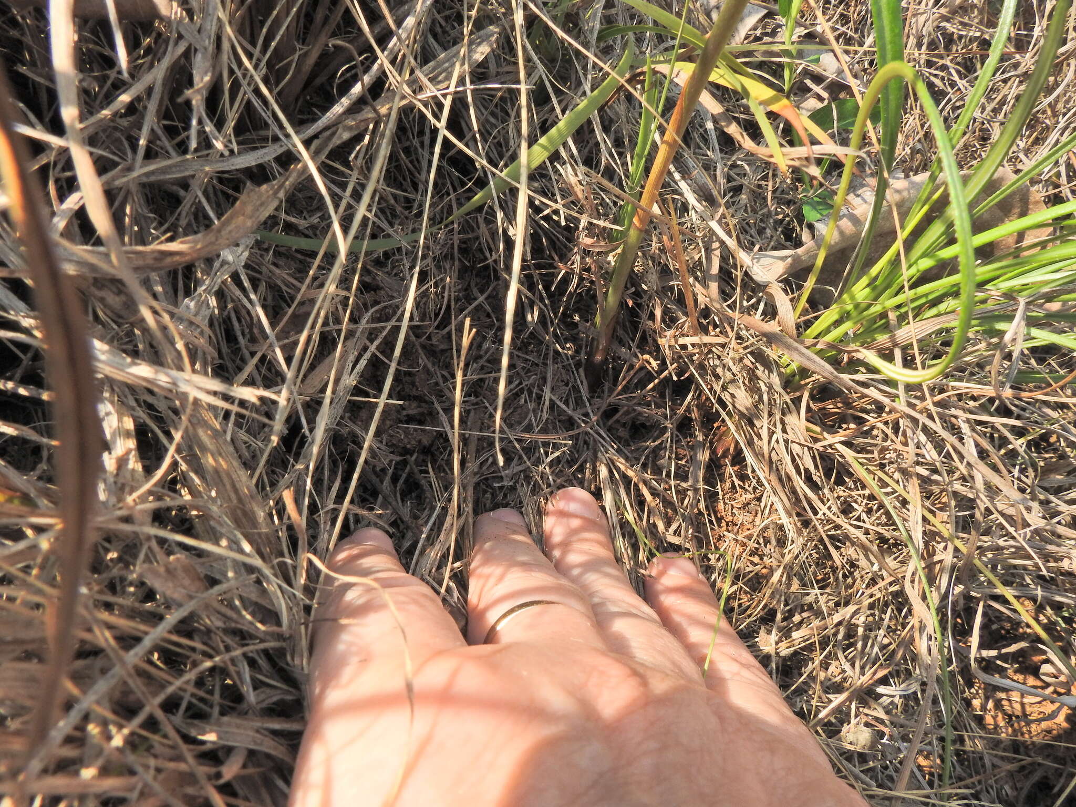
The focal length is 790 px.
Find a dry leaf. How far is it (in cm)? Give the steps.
Position in the image: (889, 230)
Opposite edges: (755, 262), (1042, 198)
Span in pixels = sqrt((1042 - 755)**2 + (262 - 198)**2) = 294 px
Real span ~ 8.0 cm
Distance from the camera = focal length * real span / span in pixels = 790 * 8.0 / 294 = 21.5 cm
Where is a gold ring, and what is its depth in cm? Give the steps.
Position in the image: (513, 613)
Opposite edges: (482, 640), (554, 599)
Span in pixels = sqrt((554 - 482)**2 + (640 - 599)**2) = 83 px
Real span ~ 2.0 cm
Distance from the camera = focal length * real span / span in pixels = 790 * 2.0 / 83 = 19.0 cm
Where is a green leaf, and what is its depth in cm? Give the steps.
Position in the image: (500, 180)
Opposite edges: (261, 238), (633, 57)
Span in pixels = sqrt((633 - 261)**2 + (238 - 57)**2) = 414 px
Real span ~ 9.2 cm
Distance from the camera = focal length * real span / span in pixels = 790 * 9.2 / 414 = 17.6 cm
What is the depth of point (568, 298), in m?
0.222
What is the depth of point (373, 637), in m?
0.169
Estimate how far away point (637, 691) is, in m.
0.179
